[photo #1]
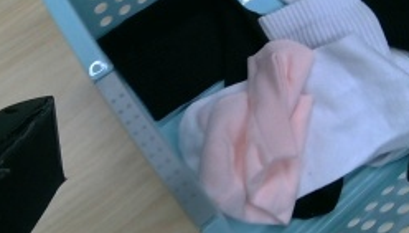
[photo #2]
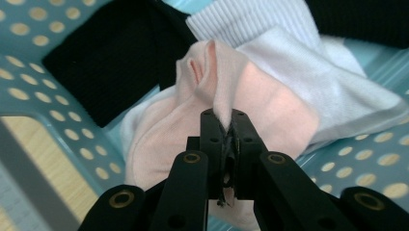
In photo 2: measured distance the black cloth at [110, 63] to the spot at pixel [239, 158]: 12.8 centimetres.
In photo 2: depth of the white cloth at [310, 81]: 12.5 centimetres.
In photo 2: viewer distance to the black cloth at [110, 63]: 15.8 centimetres.
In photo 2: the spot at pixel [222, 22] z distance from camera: 14.0 centimetres.
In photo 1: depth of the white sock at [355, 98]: 22.9 centimetres.
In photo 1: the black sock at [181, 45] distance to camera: 24.8 centimetres.
